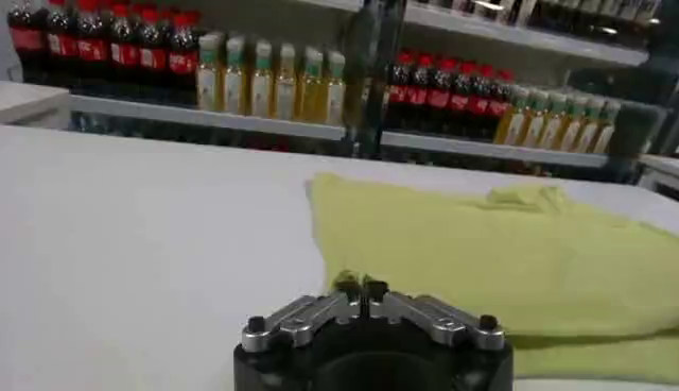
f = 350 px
What is the distance between the camera and the spot at 509,177? (Unit: cm) Round it.
63 cm
Where along the depth axis is the T-shirt at 499,256, counting from the camera? (Unit: cm) Round it.
36 cm
What is the direct line distance between the spot at 508,215 and the T-shirt at 499,256? (Unit: cm) Round it.
13 cm
What's the spatial distance between the spot at 509,177 and the spot at 550,349? (Unit: cm) Round it.
44 cm
camera to the spot at 457,105 distance pls
(Unit: cm) Round it.
112 cm
Measure the spot at 213,333 to the spot at 319,228, straight line. (Unit: cm) Round it.
16 cm
How far away does the spot at 199,368 sit from the point where this was shot? (Unit: cm) Round it.
19 cm
Calculate the distance from the spot at 199,368 to the spot at 457,105. (Unit: cm) Round it.
111 cm
